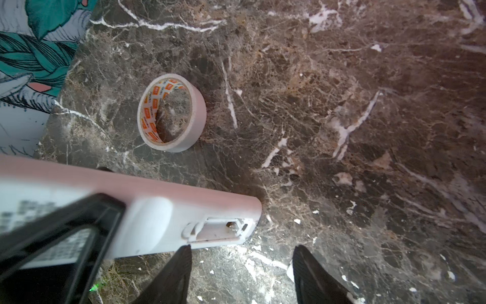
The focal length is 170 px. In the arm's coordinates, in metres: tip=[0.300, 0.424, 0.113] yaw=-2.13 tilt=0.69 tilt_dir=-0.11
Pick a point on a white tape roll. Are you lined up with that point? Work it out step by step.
White tape roll: pixel (169, 82)
Spot straight below the gripper: (269, 220)
Offset right in the picture ≈ -0.121 m
Offset up in the picture ≈ 0.160 m
Picture right, in the arm's axes = (cos(yaw), sin(yaw)) = (cos(-2.13), sin(-2.13)) = (-0.531, -0.848)
Picture up, in the arm's axes = (-sin(yaw), cos(yaw)) = (0.848, -0.531)
Move = offset right × picture right + offset up × picture up = -0.121 × (-0.531, -0.848) + 0.160 × (0.848, -0.531) = (0.200, 0.018) m
New position = tip + move = (0.300, 0.424) + (0.200, 0.018) = (0.500, 0.442) m
Distance to move = √(0.200² + 0.018²) = 0.201 m
Lined up (within 0.02 m)? 0.201 ≥ 0.02, so no
